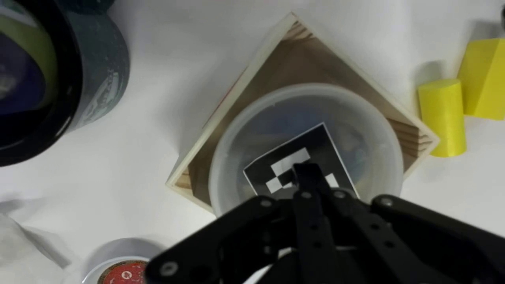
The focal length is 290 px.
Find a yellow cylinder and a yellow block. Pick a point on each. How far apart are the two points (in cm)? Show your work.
Yellow cylinder: pixel (442, 118), depth ≈ 23.7 cm
Yellow block: pixel (485, 79), depth ≈ 22.5 cm
Offset in the image plane ≈ 3.9 cm
Depth offset = 23.7 − 22.5 = 1.2 cm
Distance = √(offset in the image plane² + depth offset²) = √(3.9² + 1.2²) = 4.1 cm
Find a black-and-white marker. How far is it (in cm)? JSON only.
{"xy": [289, 161], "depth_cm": 17.0}
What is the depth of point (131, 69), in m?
0.22
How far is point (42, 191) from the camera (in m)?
0.24
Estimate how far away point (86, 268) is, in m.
0.27
